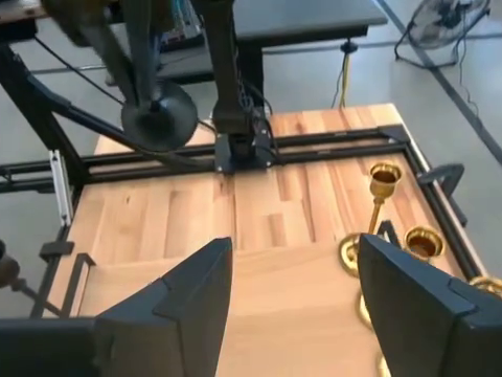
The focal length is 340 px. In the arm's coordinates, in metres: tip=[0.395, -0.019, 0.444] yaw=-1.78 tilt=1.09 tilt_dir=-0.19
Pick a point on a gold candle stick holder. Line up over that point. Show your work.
Gold candle stick holder: pixel (386, 173)
Going straight down, the gripper lands: below the picture
Error right in the picture ≈ 0.104 m
Error up in the picture ≈ 0.180 m
Picture right, in the arm's axes = (cos(yaw), sin(yaw)) = (cos(-1.78), sin(-1.78)) = (-0.208, -0.978)
Picture up, in the arm's axes = (-sin(yaw), cos(yaw)) = (0.978, -0.208)
Move = error right · picture right + error up · picture up = 0.104 · (-0.208, -0.978) + 0.180 · (0.978, -0.208) = (0.154, -0.139) m
Goal = tip + move = (0.395, -0.019) + (0.154, -0.139) = (0.549, -0.158) m
Distance to move = √(0.154² + (-0.139)²) = 0.207 m
Lined up to begin with (within 0.02 m)? 0.207 ≥ 0.02, so no
